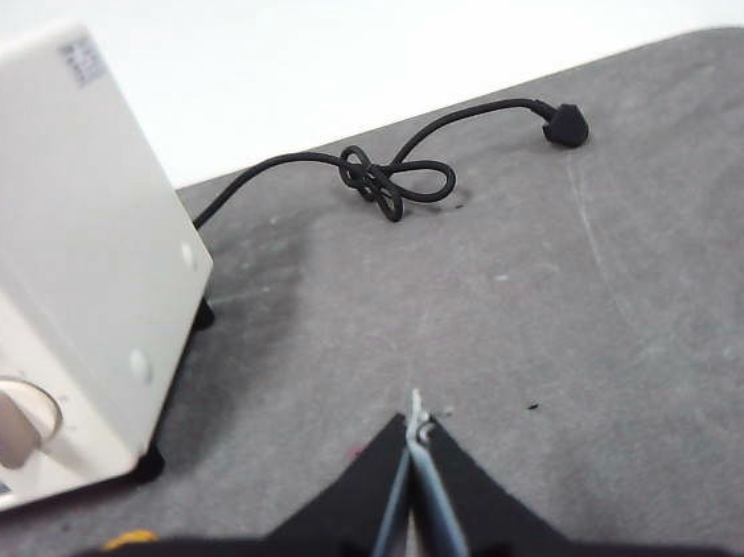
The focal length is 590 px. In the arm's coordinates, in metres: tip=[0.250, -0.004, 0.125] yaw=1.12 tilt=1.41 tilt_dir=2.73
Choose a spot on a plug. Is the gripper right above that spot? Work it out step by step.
Plug: pixel (563, 127)
Spot straight below the gripper: below the image
Error right in the image ~ 0.118 m
Error up in the image ~ 0.418 m
Image right, in the arm's axes = (cos(yaw), sin(yaw)) = (cos(1.12), sin(1.12)) = (0.436, 0.900)
Image up, in the arm's axes = (-sin(yaw), cos(yaw)) = (-0.900, 0.436)
Move = error right * image right + error up * image up = 0.118 * (0.436, 0.900) + 0.418 * (-0.900, 0.436) = (-0.325, 0.288) m
New position = tip + move = (0.250, -0.004) + (-0.325, 0.288) = (-0.075, 0.284) m
Distance to move = sqrt((-0.325)**2 + 0.288**2) = 0.434 m
Lined up (within 0.02 m)? 0.434 >= 0.02, so no
